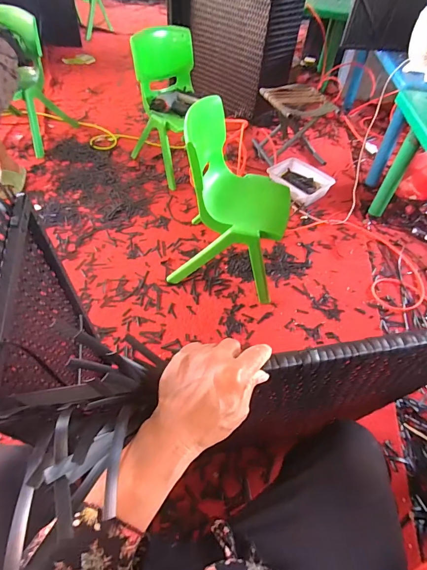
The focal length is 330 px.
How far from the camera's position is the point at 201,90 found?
2307mm

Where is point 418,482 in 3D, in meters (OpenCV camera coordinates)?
(0.525, 0.504, 0.842)

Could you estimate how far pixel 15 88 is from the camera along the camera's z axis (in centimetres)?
149.7

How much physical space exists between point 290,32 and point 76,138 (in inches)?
56.74

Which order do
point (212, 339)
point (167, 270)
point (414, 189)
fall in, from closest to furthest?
point (212, 339) < point (167, 270) < point (414, 189)

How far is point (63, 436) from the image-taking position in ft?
0.798

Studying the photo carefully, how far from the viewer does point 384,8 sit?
1514mm

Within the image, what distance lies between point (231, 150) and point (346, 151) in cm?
76.0

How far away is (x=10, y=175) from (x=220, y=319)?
116.0 centimetres

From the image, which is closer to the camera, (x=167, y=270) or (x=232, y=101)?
(x=167, y=270)

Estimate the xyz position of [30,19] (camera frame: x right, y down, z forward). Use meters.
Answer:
(-0.829, -1.205, 1.493)

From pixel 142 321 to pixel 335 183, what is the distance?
1167 millimetres

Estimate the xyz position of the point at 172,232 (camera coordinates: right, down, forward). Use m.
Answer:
(-0.173, -0.221, 1.384)

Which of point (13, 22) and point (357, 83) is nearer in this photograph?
point (13, 22)

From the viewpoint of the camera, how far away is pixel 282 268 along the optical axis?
50.82 inches

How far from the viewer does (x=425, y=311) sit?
1213 millimetres

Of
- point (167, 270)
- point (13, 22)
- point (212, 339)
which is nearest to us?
point (212, 339)

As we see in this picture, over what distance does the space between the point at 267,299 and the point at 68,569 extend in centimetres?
96.9

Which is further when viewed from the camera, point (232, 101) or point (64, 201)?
point (232, 101)

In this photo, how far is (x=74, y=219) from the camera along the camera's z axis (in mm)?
1400

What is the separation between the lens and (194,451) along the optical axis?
0.266 metres

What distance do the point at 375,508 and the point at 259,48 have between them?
2.190m

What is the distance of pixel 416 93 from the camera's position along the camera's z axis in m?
1.271
